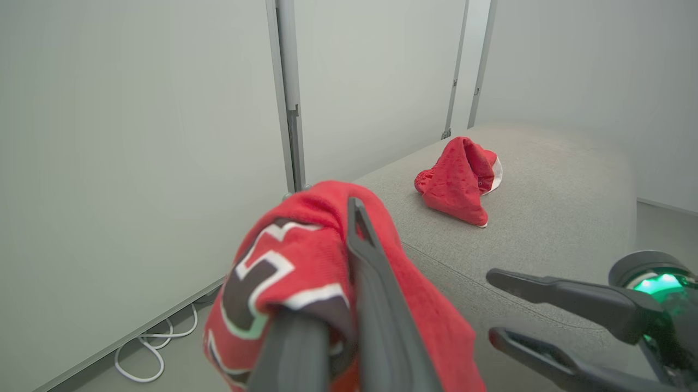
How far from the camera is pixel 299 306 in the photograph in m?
0.060

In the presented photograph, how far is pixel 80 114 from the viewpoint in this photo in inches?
16.48

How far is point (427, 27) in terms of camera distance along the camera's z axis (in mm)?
1055

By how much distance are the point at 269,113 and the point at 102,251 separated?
461 mm

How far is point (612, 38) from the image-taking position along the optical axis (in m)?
0.920

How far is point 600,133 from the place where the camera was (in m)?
1.048

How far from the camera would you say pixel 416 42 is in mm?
1034

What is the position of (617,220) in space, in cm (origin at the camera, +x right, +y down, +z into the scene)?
(49.5, 5.9, 47.0)

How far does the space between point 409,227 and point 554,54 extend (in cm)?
113.2

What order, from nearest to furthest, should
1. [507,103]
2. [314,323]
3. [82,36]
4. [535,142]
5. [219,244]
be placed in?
[314,323] → [82,36] → [219,244] → [535,142] → [507,103]

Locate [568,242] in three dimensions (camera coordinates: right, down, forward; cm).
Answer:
(34.6, 8.5, 41.0)

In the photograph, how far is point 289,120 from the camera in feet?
2.448

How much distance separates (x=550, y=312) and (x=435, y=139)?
1237 millimetres

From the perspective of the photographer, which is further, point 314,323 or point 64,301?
point 64,301

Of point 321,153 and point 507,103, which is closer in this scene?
point 321,153

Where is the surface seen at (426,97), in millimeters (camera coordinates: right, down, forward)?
(361, -428, 1242)

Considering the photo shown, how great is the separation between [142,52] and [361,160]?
73.1 cm

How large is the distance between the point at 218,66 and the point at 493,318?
0.677m

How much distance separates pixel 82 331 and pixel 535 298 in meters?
0.774

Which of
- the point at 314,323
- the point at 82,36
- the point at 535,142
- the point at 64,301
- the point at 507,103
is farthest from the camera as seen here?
the point at 507,103

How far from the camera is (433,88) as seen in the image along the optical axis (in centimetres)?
125.5

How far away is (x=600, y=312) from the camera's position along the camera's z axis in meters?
0.125

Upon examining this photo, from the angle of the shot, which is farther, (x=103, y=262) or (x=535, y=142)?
(x=535, y=142)
